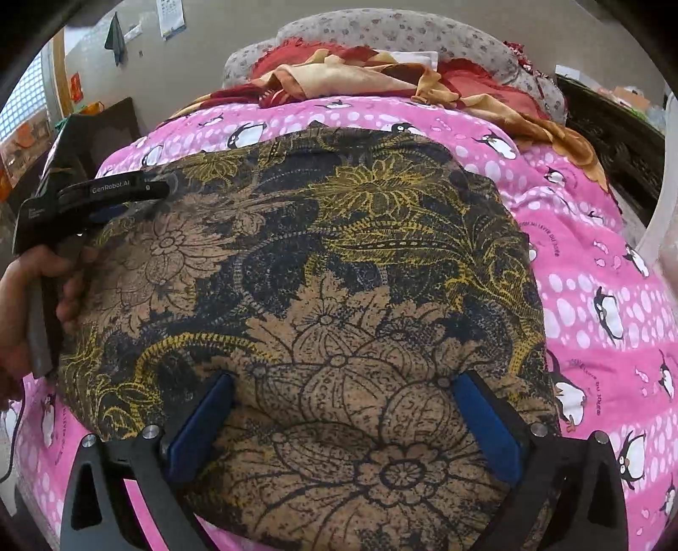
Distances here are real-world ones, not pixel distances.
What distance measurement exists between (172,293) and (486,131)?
34.5cm

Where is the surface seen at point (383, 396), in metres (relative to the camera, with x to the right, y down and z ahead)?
(0.018, 0.039, 0.102)

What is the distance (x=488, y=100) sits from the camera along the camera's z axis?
30.4 centimetres

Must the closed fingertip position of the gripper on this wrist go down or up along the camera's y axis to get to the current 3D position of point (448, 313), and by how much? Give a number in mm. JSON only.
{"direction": "up", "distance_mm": 31}

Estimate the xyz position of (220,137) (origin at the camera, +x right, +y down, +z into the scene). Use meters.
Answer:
(-0.146, -0.200, 0.249)

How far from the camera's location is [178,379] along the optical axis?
4.13 inches

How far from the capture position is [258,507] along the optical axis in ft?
0.238

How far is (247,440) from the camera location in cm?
9.4

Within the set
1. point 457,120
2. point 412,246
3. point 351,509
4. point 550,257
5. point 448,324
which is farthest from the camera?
point 457,120

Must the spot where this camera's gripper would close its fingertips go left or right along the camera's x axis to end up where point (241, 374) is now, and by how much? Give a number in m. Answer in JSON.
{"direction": "left", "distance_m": 0.043}

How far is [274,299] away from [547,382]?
0.141 meters

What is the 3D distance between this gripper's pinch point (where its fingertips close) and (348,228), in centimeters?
8.0

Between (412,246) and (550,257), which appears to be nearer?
(412,246)

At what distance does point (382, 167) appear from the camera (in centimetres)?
17.8

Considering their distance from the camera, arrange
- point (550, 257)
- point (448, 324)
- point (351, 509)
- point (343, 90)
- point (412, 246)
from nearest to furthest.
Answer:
1. point (351, 509)
2. point (448, 324)
3. point (412, 246)
4. point (550, 257)
5. point (343, 90)

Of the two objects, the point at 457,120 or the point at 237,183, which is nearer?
the point at 237,183

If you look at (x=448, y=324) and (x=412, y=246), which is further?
(x=412, y=246)

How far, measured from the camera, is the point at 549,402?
0.278 ft

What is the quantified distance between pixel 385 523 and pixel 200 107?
553mm

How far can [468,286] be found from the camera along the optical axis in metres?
0.126

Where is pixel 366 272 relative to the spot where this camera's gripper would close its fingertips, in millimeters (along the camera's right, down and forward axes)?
(12, -51, 2)

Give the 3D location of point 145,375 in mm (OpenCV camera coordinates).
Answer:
(-100, 38, 103)

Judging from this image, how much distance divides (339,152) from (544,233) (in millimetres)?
195

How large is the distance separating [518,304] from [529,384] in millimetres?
45

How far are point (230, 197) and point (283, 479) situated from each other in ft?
0.658

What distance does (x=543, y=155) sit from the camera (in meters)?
0.304

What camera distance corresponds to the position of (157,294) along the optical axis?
12.9 cm
